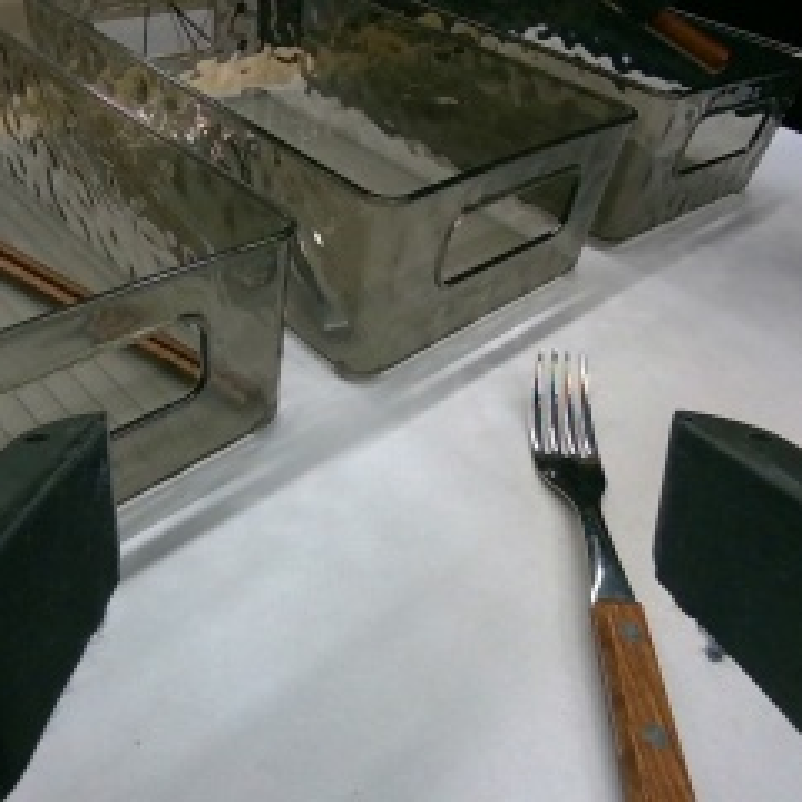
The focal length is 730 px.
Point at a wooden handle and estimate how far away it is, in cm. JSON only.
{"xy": [643, 723], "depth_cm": 17.5}
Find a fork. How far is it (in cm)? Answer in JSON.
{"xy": [653, 770], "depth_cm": 16.8}
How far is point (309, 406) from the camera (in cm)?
26.4
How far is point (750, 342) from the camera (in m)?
0.321
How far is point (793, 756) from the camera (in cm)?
18.4
